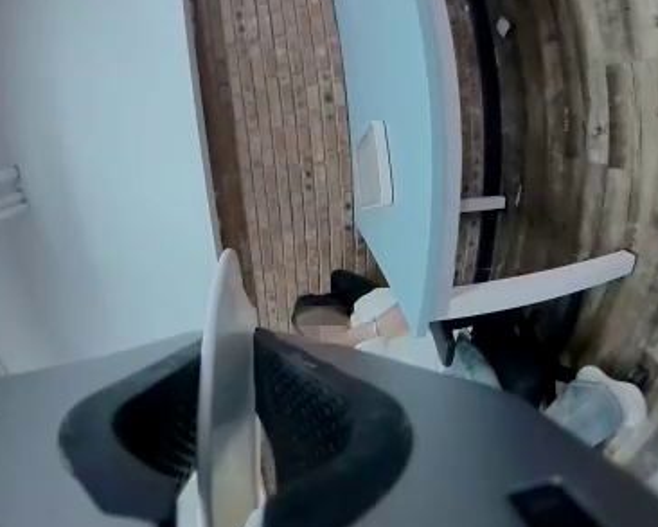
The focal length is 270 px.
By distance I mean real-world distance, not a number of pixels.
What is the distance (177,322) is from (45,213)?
1.08m

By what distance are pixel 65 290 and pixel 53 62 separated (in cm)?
147.3

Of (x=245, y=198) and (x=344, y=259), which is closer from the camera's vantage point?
(x=245, y=198)

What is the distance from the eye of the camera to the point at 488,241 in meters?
1.45

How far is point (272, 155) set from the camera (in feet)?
3.88

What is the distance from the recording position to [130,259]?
4.012ft

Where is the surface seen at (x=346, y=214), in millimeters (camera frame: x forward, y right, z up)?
(1338, 87, 231)

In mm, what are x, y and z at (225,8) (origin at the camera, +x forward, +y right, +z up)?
(841, -405, 1169)

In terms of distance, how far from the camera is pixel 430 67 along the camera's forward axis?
0.39m

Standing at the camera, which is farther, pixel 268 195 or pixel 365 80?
pixel 268 195

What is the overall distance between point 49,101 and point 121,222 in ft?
2.76

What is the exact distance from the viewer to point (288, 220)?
1.33 metres

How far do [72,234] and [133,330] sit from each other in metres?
0.71

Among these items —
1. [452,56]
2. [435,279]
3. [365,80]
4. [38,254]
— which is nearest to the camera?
[452,56]

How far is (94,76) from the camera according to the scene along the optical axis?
0.78 meters

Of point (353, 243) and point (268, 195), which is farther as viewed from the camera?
point (353, 243)

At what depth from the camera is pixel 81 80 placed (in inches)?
30.28

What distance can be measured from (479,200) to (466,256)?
31.3 centimetres

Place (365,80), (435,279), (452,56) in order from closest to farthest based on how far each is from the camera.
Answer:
(452,56), (435,279), (365,80)

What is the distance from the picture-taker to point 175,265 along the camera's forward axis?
4.115 feet

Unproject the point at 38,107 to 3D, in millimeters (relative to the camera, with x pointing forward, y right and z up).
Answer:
(772, -1572, 804)

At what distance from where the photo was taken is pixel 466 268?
4.981ft

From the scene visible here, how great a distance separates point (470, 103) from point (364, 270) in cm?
97.0
